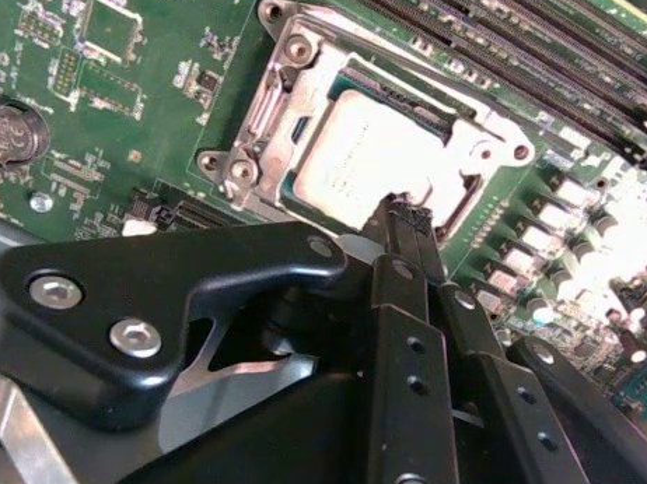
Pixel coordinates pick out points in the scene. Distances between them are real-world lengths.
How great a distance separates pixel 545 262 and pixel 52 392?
183mm

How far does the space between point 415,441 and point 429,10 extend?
141mm

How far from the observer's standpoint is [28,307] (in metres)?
0.070

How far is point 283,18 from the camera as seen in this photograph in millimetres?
177

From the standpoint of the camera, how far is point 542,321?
0.691 ft

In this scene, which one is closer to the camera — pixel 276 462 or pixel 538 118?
pixel 276 462

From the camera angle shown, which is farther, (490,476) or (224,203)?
(224,203)

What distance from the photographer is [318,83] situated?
0.179 meters

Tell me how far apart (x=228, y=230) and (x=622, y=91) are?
5.63 inches

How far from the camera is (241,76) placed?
18.8 cm

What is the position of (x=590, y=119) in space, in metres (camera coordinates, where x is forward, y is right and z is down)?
(0.180, 0.089, -0.041)

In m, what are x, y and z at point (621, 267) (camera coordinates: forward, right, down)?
(0.207, 0.115, 0.010)

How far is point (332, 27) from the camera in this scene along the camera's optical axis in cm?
17.5

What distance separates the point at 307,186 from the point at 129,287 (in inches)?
4.65

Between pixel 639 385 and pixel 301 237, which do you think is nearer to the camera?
pixel 301 237

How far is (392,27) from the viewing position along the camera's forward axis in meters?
0.175

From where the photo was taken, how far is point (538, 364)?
11.0 centimetres
